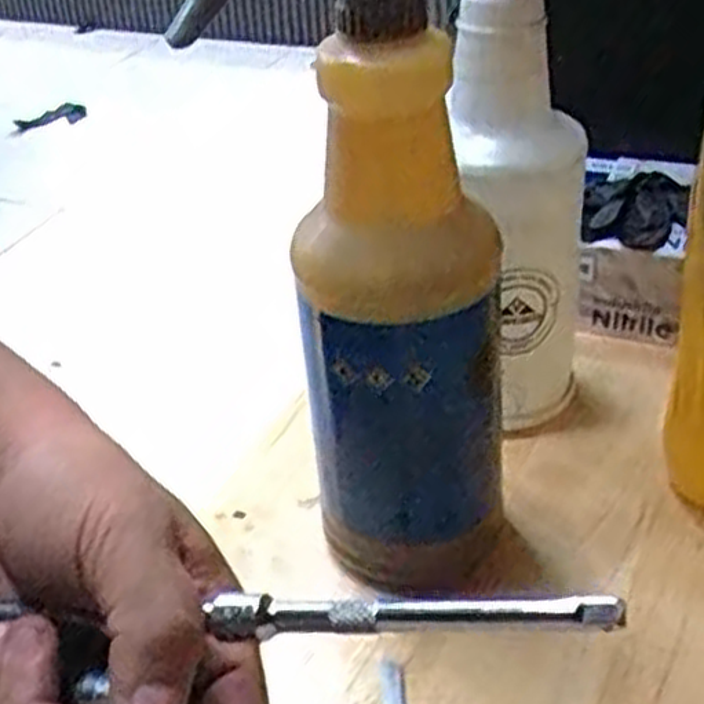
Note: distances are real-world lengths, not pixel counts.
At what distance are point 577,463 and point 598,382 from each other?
0.071 m

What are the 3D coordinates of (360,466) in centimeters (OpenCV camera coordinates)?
(0.3, 4.7, 41.7)

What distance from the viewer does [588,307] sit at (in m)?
0.617

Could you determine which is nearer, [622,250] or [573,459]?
[573,459]

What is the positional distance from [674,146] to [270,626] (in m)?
0.465

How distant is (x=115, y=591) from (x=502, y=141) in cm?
30.8

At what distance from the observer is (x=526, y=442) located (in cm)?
54.6

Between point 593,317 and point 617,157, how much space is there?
0.140 meters

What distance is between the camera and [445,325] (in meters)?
0.394

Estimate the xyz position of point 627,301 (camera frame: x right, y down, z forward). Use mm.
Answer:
(163, -31, 601)

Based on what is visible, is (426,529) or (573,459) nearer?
(426,529)

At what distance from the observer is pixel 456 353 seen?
40.6cm

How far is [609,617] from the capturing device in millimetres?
232

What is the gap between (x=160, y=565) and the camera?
0.860 ft

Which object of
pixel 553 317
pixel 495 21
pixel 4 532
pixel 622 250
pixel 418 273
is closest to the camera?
pixel 4 532

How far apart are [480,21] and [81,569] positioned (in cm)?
32.6

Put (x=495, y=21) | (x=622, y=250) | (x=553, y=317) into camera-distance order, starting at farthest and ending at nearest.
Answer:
1. (x=622, y=250)
2. (x=553, y=317)
3. (x=495, y=21)

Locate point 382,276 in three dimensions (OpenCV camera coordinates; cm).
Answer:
(1.2, -2.9, 38.6)

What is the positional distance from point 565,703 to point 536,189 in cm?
22.6

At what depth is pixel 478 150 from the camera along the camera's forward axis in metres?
0.484

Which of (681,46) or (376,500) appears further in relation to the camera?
(681,46)

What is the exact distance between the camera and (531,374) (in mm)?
543

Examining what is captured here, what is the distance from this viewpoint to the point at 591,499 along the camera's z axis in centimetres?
51.2
